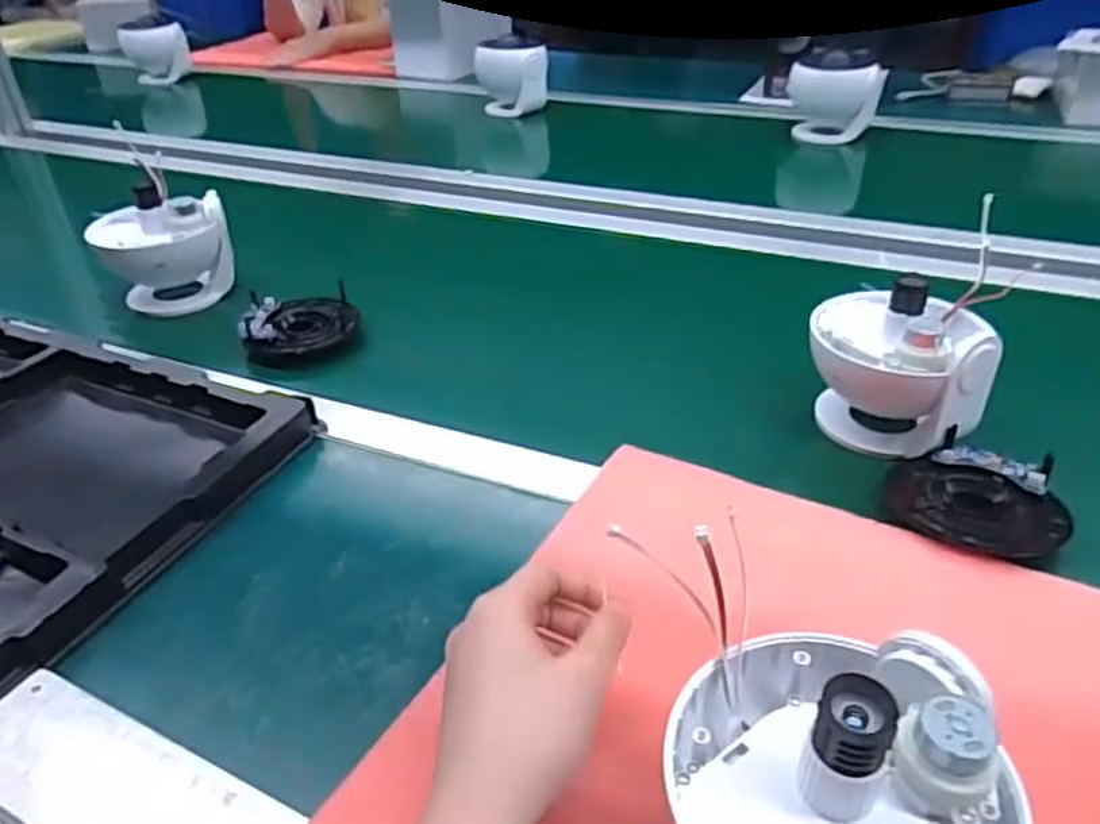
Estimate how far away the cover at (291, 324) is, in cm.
71.9
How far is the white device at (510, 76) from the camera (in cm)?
132.3
